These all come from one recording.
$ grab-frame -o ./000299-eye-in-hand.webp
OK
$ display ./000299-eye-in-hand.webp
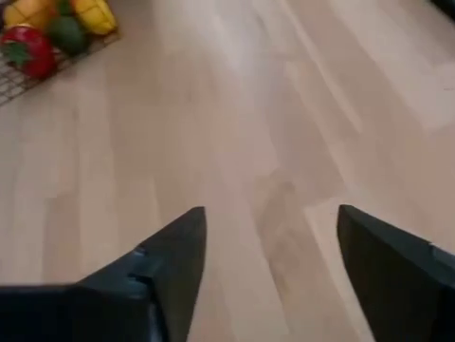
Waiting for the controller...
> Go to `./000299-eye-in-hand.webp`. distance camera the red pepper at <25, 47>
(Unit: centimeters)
47.3
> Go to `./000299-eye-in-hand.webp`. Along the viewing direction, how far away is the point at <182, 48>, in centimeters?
45.6
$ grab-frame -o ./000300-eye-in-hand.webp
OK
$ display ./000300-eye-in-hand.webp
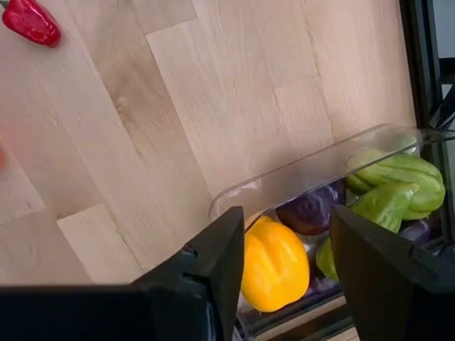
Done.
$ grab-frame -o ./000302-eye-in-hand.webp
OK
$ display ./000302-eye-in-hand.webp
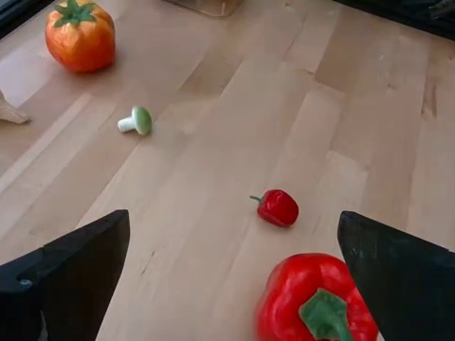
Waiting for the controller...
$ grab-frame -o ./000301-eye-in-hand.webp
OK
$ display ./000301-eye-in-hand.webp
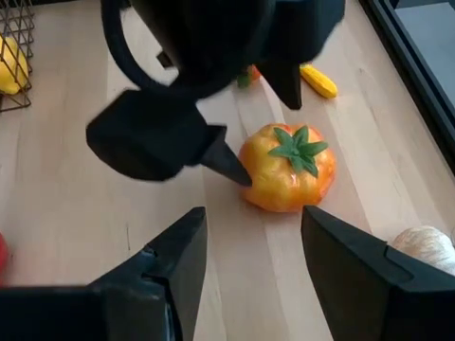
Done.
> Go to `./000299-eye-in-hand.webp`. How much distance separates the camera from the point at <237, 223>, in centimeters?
31.1
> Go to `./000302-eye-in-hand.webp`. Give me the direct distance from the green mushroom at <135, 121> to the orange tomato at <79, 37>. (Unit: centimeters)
11.4
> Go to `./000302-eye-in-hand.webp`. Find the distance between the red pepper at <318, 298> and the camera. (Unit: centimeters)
18.7
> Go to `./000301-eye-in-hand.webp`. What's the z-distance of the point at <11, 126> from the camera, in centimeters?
32.5
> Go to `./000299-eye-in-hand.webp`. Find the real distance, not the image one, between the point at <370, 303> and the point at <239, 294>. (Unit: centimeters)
21.3
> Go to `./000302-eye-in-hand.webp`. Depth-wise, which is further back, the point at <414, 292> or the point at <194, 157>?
point at <194, 157>
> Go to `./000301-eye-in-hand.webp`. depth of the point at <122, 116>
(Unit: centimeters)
15.6
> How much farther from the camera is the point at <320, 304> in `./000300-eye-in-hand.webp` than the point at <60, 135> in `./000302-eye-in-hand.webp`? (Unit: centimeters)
4.8
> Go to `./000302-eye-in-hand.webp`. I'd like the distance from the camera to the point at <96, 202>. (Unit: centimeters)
27.9
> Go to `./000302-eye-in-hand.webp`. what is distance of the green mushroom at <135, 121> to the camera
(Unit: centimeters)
31.0
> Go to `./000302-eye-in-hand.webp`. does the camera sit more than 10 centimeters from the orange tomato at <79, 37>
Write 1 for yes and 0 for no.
1
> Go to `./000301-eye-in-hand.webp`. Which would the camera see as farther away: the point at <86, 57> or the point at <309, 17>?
point at <86, 57>
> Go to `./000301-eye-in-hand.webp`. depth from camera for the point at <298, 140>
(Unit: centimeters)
24.8
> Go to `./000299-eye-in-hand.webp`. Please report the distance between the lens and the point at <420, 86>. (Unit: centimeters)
32.6
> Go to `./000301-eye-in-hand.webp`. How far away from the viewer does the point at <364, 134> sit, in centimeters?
32.0
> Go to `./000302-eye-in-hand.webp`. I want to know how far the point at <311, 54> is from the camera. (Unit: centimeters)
43.5
